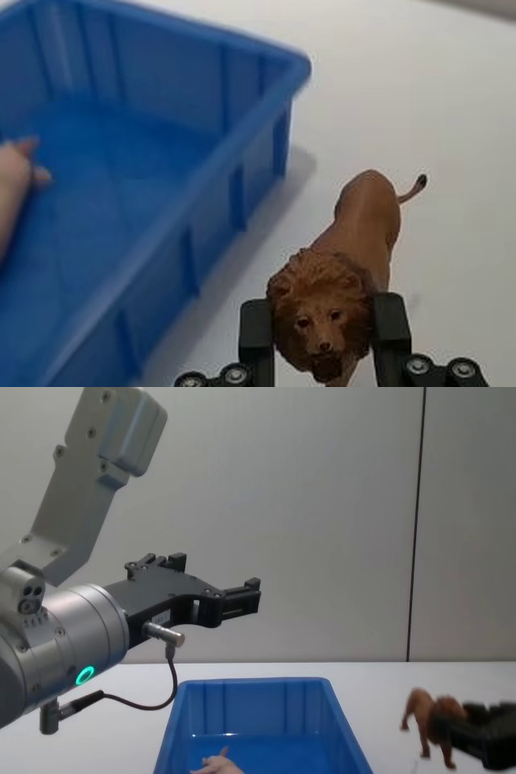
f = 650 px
Along the optical axis, pixel (159,82) is offset behind the reddish-brown doll located at (347,237) by 20.6 cm.
Depth comparison of pixel (21,190) and pixel (135,363): the farther is pixel (21,190).
Depth-wise, pixel (120,201) exceeds pixel (232,312) by 4.9 cm.
Pixel (289,18) is at a depth of 50.7 cm.
The camera sees pixel (17,141) at a depth of 34.9 cm.
The distance of pixel (120,201) from the reddish-brown doll located at (347,237) is about 19.8 cm.
Pixel (159,82) lies at a distance from pixel (232,312) of about 15.5 cm.
